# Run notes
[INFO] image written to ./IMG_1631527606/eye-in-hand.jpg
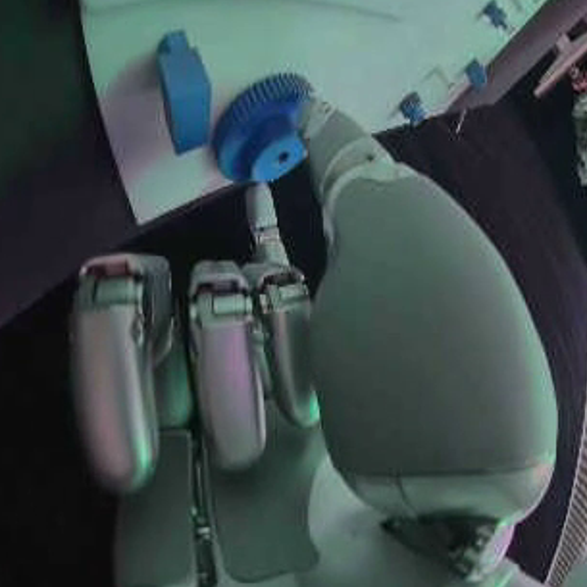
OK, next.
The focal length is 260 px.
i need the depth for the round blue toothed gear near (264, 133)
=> 114 mm from the camera.
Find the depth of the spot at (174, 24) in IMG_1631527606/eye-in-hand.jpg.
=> I'd estimate 60 mm.
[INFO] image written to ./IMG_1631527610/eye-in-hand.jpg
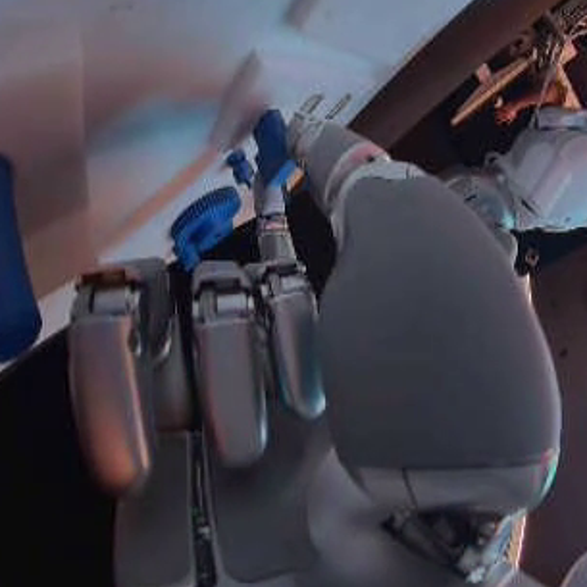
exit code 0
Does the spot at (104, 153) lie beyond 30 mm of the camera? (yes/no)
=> yes
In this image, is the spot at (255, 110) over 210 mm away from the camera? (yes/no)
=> no
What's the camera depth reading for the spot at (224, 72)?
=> It's 84 mm away.
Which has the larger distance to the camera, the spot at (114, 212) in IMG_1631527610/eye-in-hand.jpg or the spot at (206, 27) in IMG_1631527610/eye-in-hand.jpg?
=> The spot at (114, 212) in IMG_1631527610/eye-in-hand.jpg is farther.
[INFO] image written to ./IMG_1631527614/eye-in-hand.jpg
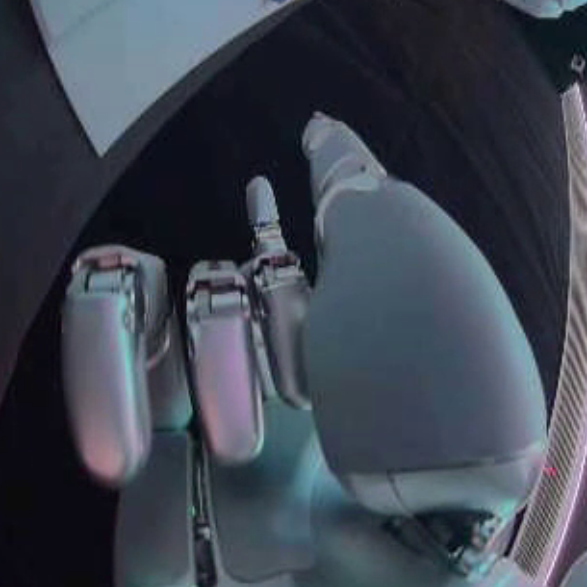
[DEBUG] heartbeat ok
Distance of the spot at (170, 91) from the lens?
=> Around 222 mm.
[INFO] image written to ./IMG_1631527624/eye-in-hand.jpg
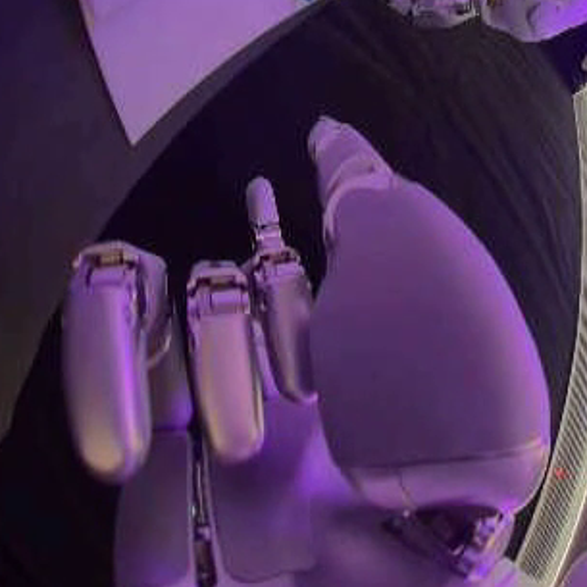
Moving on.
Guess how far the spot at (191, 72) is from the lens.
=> The spot at (191, 72) sits about 202 mm away.
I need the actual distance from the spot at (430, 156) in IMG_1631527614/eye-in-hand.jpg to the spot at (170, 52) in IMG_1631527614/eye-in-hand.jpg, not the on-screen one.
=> It comes to 804 mm.
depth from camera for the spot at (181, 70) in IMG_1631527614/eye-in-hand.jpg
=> Around 213 mm.
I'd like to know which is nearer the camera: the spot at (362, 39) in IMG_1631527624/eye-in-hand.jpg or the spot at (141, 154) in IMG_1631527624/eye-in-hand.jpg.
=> It looks like the spot at (141, 154) in IMG_1631527624/eye-in-hand.jpg is nearer.
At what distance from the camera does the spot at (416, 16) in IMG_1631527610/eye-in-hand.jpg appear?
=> I'd estimate 105 mm.
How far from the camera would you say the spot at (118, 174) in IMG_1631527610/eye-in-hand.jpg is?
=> 95 mm, roughly.
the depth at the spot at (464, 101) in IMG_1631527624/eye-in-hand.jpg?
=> About 754 mm.
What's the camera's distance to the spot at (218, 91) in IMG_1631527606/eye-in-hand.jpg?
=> It's 97 mm away.
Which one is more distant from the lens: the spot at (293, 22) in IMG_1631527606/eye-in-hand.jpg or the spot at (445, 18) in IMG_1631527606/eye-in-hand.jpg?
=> My answer is the spot at (445, 18) in IMG_1631527606/eye-in-hand.jpg.
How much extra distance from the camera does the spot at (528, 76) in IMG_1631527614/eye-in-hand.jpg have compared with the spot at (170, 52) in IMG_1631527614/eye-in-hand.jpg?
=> 909 mm, approximately.
